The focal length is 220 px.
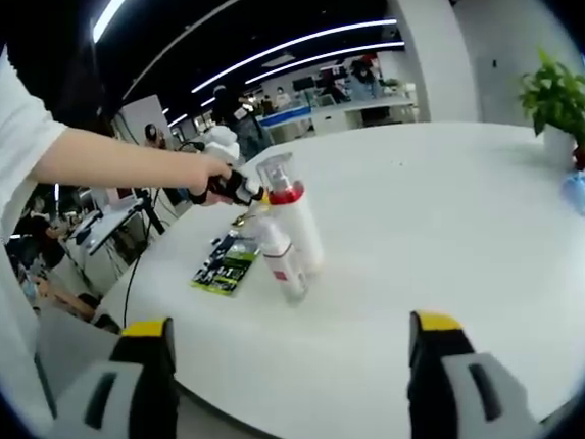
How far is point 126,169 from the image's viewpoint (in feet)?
0.727

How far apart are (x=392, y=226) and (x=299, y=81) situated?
5304 millimetres

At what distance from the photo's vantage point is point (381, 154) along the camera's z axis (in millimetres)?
606

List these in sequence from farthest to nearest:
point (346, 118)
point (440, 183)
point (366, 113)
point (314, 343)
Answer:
point (366, 113), point (346, 118), point (440, 183), point (314, 343)

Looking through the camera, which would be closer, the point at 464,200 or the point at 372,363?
the point at 372,363

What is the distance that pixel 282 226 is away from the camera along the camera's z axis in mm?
235

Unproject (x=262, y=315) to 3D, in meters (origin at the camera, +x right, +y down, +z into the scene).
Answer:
(-0.038, 0.125, 0.256)

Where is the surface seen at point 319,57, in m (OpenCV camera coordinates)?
(0.674, -4.077, 4.229)

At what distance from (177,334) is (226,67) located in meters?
5.368

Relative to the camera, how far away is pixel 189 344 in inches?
9.34

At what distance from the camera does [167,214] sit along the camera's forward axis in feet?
6.445

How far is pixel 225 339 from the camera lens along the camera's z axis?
23.6cm

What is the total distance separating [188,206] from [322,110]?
7.915ft

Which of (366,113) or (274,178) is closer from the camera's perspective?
(274,178)

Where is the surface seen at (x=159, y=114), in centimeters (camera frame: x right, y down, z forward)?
(-292.5, -232.8, 365.2)

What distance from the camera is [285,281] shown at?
24.2 cm

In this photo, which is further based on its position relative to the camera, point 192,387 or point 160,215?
point 160,215

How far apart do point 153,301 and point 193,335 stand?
0.159 m

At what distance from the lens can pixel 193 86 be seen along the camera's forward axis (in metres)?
4.086

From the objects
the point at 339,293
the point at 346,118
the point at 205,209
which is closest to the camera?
the point at 339,293

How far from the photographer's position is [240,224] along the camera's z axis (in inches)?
19.38

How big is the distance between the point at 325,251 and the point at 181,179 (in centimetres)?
24.7

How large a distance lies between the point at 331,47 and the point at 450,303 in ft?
19.293
